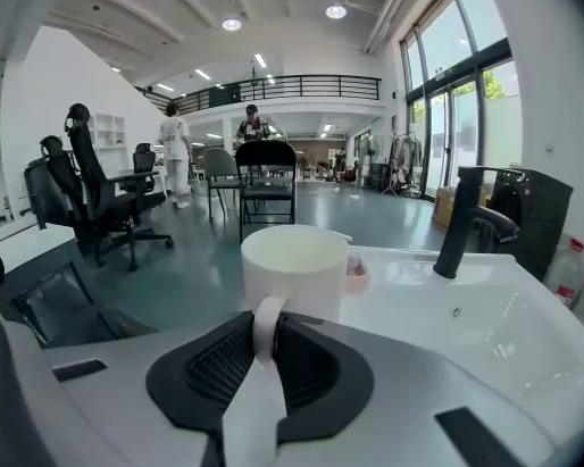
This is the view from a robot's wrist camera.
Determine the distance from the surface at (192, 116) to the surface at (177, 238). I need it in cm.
About 563.3 centimeters
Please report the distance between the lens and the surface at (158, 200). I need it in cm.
About 104.6 centimeters
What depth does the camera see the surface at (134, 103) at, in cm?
About 205.4 centimeters
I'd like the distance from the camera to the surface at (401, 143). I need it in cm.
About 338.8 centimeters
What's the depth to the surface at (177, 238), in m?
About 1.374 meters
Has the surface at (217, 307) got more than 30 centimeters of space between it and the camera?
Yes
